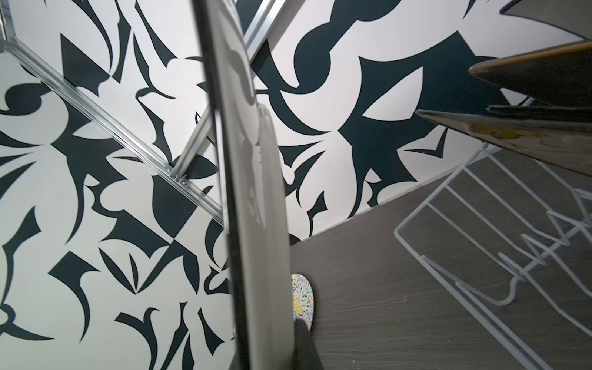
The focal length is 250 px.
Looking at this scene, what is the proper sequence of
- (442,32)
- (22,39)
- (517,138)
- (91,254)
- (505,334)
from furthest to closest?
(22,39) → (91,254) → (442,32) → (505,334) → (517,138)

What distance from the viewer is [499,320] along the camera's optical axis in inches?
10.68

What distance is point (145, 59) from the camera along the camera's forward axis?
1.778 feet

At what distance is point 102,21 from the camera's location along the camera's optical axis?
509mm

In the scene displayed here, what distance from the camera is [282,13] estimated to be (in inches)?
16.67

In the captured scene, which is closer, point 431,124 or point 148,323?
point 431,124

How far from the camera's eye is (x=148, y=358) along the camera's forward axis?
552 millimetres

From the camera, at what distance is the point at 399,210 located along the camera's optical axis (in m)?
0.503

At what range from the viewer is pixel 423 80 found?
0.431 meters

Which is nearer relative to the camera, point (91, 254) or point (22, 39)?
point (91, 254)

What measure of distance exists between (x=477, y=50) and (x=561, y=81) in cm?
23.9

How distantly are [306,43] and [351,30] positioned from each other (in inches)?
3.03

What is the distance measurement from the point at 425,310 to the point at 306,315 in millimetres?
236

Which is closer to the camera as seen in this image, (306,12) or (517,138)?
(517,138)

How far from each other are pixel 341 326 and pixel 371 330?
61 mm

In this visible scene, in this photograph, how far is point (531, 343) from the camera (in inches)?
9.86

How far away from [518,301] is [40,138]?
95.5 cm

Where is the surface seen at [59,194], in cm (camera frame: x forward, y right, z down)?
(56.1, -58.0, 2.1)

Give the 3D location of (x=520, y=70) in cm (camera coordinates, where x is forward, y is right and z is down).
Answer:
(19.3, 15.8, -7.6)

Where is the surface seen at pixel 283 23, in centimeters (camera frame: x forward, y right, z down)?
(43.3, -2.5, -25.9)

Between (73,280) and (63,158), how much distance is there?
0.293 metres

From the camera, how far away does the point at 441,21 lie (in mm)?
380

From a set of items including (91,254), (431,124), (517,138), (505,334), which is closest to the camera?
(517,138)
